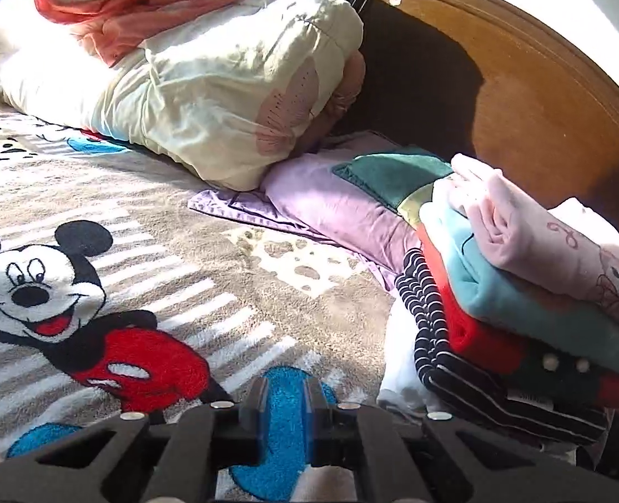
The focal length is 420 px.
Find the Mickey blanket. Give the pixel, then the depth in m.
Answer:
[154, 244], 0.375 m

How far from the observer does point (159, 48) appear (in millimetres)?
528

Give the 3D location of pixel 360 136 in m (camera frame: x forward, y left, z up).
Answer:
(0.757, -0.097, 0.217)

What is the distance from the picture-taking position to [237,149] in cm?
52.7

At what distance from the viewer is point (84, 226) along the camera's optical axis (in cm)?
35.1

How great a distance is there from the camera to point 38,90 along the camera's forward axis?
596mm

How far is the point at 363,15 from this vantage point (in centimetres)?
82.3

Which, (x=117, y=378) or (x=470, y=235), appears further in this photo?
(x=470, y=235)

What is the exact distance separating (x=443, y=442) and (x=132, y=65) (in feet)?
2.04

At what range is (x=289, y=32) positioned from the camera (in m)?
0.56

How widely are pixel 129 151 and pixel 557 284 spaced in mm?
566

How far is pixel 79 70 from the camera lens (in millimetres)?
564

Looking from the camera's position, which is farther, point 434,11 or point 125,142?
point 434,11

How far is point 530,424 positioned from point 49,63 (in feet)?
2.85

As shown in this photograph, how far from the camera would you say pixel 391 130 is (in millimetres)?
794

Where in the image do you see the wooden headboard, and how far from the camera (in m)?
[536, 117], 0.704 m

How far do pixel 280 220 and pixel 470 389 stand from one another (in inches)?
13.23

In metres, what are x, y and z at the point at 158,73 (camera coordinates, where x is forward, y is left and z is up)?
(0.516, 0.206, 0.255)

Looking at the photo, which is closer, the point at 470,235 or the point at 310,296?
the point at 470,235
